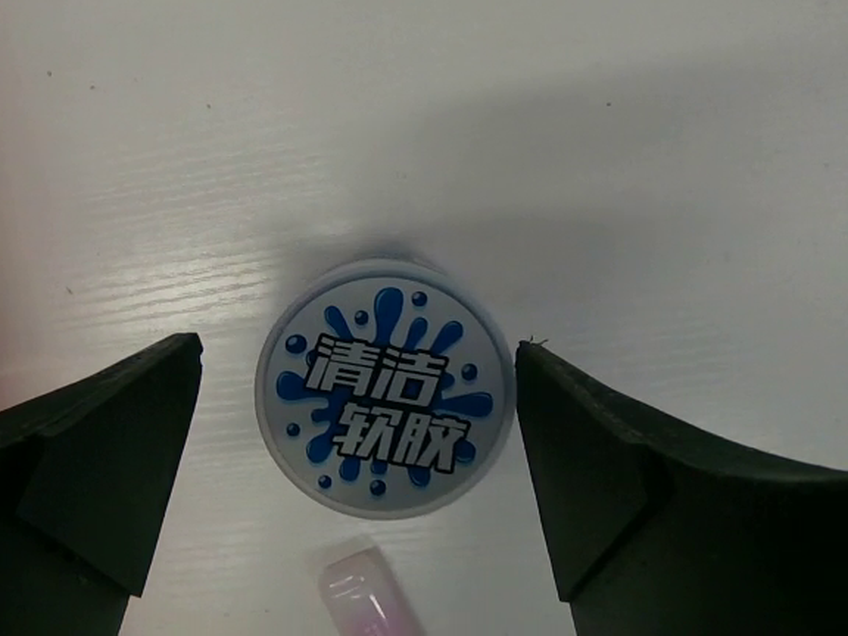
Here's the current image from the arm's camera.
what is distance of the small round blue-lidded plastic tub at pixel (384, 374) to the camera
0.138 metres.
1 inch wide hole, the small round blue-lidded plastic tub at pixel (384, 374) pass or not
No.
